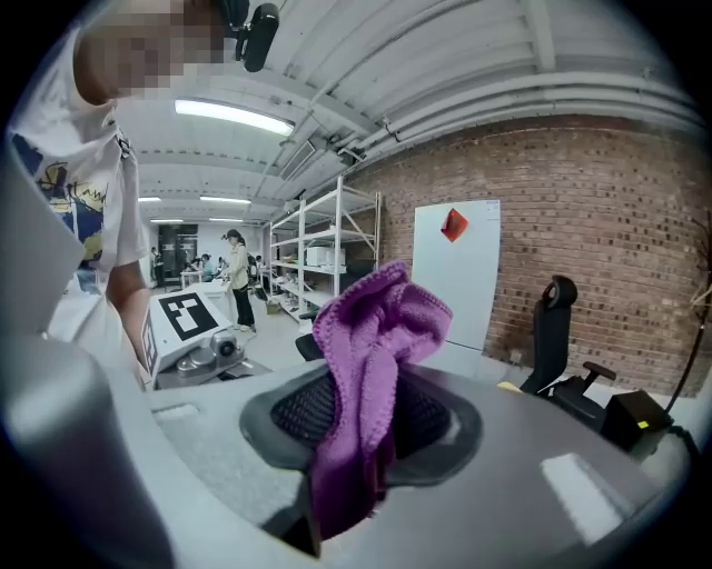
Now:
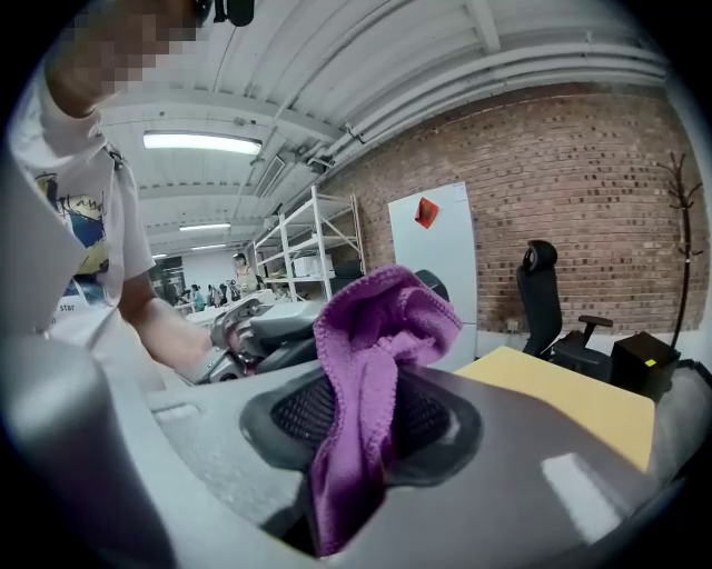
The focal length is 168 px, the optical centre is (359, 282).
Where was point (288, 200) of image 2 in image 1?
[312, 187]
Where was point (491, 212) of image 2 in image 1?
[518, 237]
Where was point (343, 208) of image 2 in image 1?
[366, 204]
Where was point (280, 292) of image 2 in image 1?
[288, 277]
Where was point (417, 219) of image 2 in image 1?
[443, 230]
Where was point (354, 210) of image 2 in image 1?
[377, 208]
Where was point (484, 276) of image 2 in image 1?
[498, 301]
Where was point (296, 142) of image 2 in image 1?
[329, 130]
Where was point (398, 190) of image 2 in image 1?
[426, 196]
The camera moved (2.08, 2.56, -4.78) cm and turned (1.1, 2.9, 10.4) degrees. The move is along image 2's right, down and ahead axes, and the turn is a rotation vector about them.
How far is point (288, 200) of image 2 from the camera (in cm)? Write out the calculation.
Match in image 1: (312, 187)
Lens distortion: too large to triangulate
Depth ≈ 293.7 cm
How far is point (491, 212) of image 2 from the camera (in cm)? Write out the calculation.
Match in image 1: (518, 237)
Lens distortion: too large to triangulate
Depth ≈ 108.2 cm
